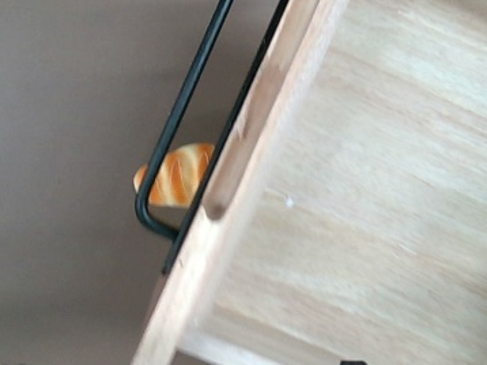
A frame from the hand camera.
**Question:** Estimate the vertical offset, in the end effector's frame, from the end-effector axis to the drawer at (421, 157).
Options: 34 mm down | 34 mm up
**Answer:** 34 mm up

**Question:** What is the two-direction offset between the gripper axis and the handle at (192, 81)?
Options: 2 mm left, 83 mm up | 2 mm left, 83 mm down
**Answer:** 2 mm left, 83 mm up

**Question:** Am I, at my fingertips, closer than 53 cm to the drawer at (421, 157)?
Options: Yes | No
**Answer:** Yes

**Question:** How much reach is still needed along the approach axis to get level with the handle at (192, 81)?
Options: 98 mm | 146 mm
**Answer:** 146 mm

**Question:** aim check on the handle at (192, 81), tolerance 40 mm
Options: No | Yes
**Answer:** No

